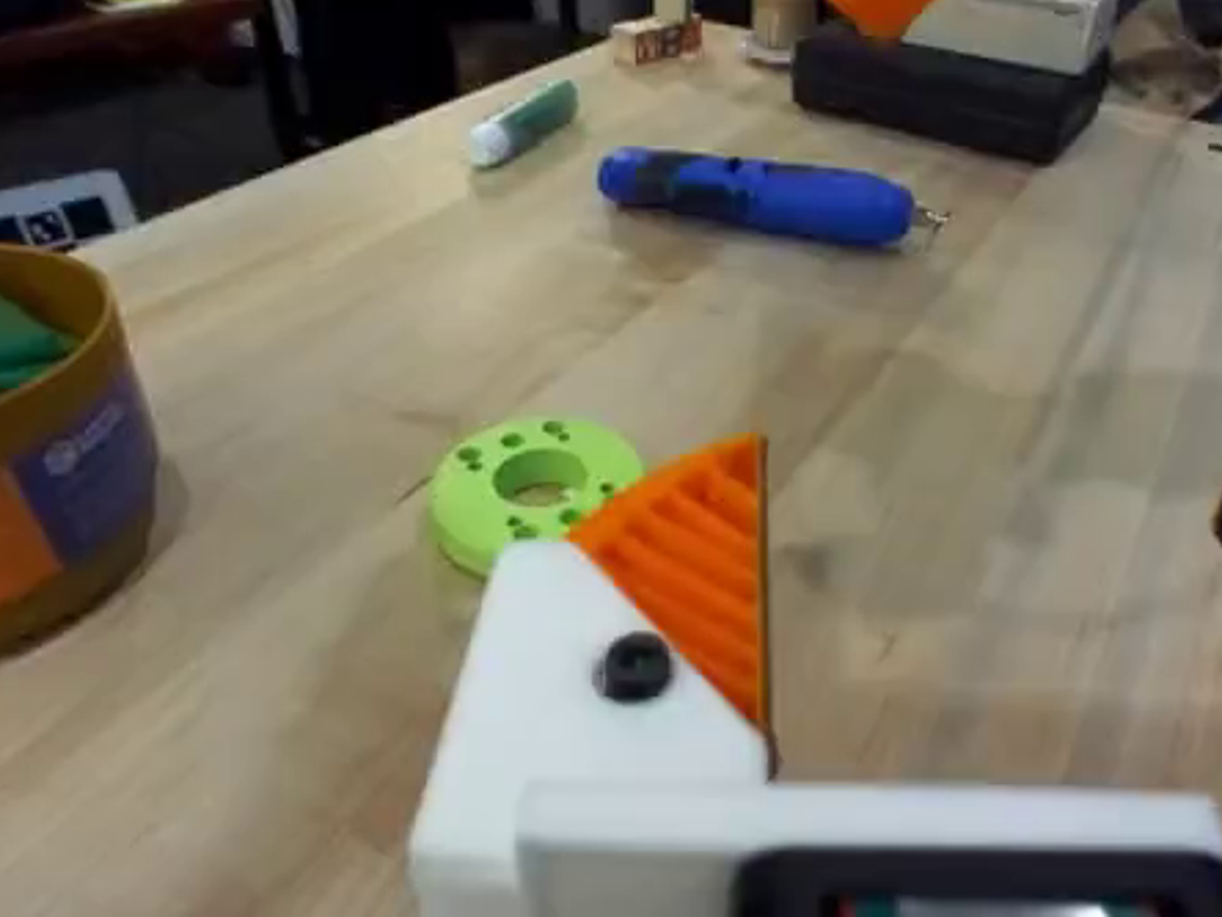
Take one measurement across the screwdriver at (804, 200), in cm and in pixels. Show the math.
True span ~ 23.1 cm
Endpoints: (601, 171), (942, 220)
Apparent span = sqrt((942 - 601)**2 + (220 - 171)**2) = 345 px
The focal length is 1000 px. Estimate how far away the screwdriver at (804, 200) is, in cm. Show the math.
Distance = focal length * true span / apparent span = 1000 * 23.1 / 345 = 67.0 cm
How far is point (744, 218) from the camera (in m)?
0.640
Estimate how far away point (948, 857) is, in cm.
9.9
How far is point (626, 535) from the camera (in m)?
0.163
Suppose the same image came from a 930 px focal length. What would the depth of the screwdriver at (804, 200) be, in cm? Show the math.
Distance = focal length * true span / apparent span = 930 * 23.1 / 345 = 62.3 cm
